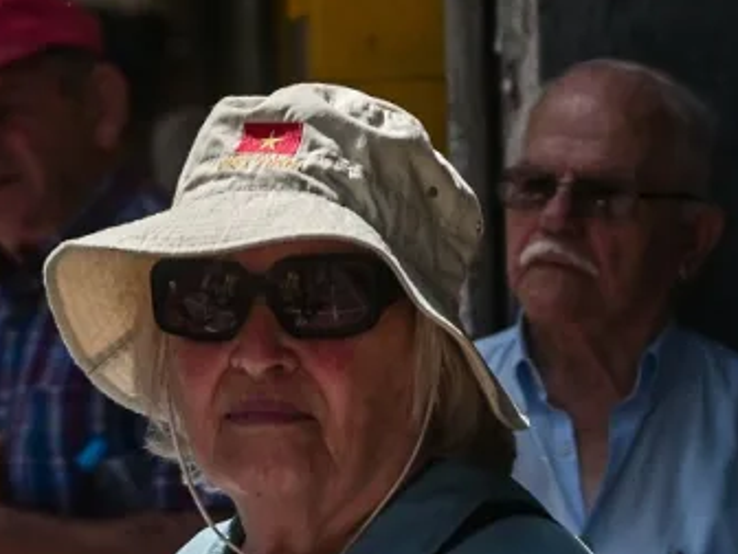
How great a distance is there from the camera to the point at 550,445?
7405 mm

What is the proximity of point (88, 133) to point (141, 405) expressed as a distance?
3.29 meters

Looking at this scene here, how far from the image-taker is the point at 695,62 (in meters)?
7.72

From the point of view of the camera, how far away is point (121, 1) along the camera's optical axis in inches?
948

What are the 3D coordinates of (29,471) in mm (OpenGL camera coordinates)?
(-477, -273, -8170)

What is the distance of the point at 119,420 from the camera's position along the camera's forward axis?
320 inches

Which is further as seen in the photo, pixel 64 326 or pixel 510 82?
pixel 510 82

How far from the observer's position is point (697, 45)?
7.71 metres

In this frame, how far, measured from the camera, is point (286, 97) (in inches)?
201

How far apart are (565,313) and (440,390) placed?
222cm

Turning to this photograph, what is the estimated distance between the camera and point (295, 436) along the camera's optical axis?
16.7ft

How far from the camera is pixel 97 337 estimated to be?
5603mm

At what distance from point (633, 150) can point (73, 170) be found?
167cm

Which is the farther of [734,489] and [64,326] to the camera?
[734,489]

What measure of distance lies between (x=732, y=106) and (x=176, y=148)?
3649mm

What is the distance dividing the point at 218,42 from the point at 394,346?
1450cm

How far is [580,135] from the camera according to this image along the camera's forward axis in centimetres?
742

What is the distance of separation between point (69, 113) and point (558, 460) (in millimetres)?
1738

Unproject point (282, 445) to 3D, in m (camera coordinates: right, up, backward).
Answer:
(-0.08, -0.15, -5.08)

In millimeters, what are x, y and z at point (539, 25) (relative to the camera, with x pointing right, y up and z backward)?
(228, 337, -7796)

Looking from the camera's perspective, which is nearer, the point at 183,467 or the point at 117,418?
the point at 183,467
